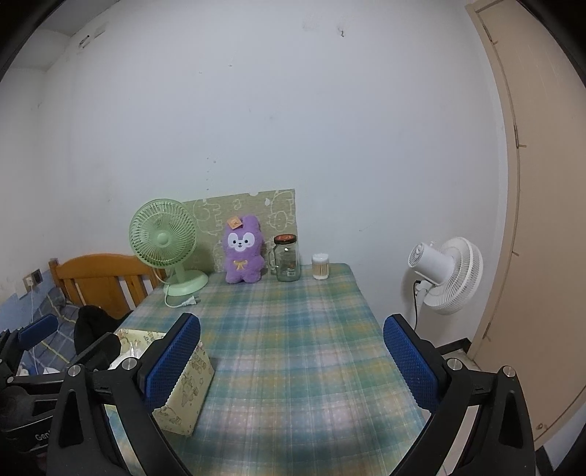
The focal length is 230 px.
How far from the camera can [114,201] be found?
726 millimetres

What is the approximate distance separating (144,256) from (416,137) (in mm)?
1019

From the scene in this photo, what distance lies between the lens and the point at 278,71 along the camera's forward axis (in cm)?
59.5

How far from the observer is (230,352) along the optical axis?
436 millimetres

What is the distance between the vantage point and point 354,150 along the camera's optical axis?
0.702 m

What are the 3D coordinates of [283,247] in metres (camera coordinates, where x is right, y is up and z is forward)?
(-0.024, 0.015, 0.701)

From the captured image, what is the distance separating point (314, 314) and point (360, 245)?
0.382 metres

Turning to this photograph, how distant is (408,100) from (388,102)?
9.6cm

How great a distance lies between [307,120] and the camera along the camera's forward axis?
66.6 cm

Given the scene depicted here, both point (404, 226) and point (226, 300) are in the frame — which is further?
point (404, 226)

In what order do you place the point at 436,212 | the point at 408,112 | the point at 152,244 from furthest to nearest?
the point at 436,212 → the point at 408,112 → the point at 152,244

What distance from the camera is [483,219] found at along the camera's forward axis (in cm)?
78.3

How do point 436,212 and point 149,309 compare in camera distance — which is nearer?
point 149,309

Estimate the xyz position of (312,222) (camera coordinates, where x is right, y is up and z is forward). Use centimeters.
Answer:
(7.5, 10.4, 78.8)

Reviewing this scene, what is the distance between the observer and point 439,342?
1.042m

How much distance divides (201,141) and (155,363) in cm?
79.0

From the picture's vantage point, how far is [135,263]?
0.796 meters
